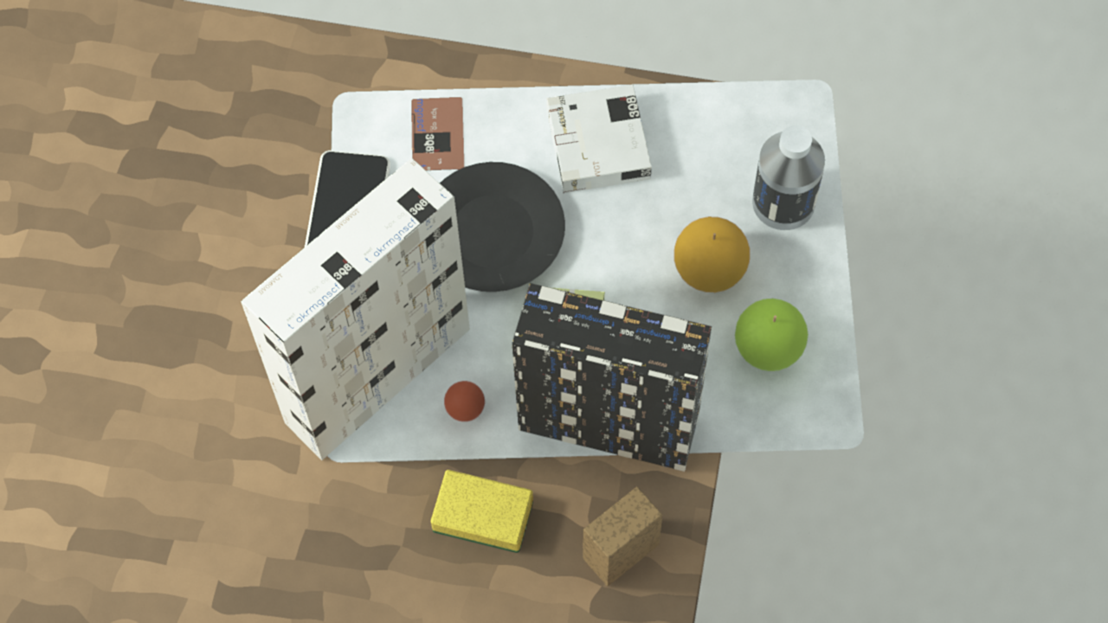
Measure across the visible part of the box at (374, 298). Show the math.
Real size ≈ 23.0 cm
Endpoints: (272, 388), (457, 226)
Size in the image = √((457 - 272)² + (388 - 226)²) = 246 px
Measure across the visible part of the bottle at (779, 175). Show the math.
Real size ≈ 6.2 cm
Endpoints: (757, 171), (820, 183)
Size in the image = √((820 - 757)² + (183 - 171)²) = 64 px
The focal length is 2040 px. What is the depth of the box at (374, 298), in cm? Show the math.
Distance from the camera = focal length · real size / size in the image = 2040 · 23.0 / 246 = 190.7 cm
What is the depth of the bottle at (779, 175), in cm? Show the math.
Distance from the camera = focal length · real size / size in the image = 2040 · 6.2 / 64 = 197.6 cm
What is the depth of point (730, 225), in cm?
200.5
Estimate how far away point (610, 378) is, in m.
1.804
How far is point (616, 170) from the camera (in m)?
2.072
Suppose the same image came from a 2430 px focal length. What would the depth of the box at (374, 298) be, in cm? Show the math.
Distance from the camera = focal length · real size / size in the image = 2430 · 23.0 / 246 = 227.2 cm
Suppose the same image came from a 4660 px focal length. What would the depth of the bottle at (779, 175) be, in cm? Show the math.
Distance from the camera = focal length · real size / size in the image = 4660 · 6.2 / 64 = 451.4 cm
